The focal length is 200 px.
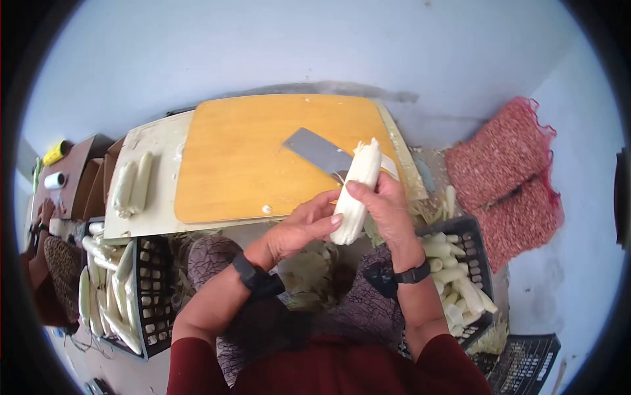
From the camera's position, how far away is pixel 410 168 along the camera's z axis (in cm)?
56.3

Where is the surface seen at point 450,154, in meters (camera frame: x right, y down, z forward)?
(0.677, -0.234, 0.905)

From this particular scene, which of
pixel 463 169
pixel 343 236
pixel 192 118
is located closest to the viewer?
pixel 343 236

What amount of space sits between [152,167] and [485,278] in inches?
44.16

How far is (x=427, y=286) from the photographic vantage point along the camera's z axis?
0.893 ft

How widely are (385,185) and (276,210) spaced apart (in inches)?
9.26

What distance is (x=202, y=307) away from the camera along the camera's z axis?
21.7 cm

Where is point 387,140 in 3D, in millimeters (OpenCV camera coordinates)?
(197, -176, 581)

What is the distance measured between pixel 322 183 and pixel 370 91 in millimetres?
415

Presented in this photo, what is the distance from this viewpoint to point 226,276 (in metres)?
0.245

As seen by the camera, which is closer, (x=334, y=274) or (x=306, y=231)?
(x=306, y=231)

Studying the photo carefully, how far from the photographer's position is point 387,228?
27.0cm

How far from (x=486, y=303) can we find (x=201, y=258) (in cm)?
80.5

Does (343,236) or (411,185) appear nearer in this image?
(343,236)

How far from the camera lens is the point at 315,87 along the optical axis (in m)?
0.598

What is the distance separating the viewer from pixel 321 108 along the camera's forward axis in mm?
571

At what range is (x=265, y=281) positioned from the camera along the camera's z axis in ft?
0.933

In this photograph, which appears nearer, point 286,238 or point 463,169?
point 286,238

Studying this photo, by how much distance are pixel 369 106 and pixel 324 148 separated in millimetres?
267

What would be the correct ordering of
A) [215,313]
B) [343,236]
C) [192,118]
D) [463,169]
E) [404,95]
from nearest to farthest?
[215,313]
[343,236]
[192,118]
[404,95]
[463,169]

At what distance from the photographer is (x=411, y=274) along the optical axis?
272mm

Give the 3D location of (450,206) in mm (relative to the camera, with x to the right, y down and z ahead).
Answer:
(626, 41, 851)

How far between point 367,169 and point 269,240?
0.172m
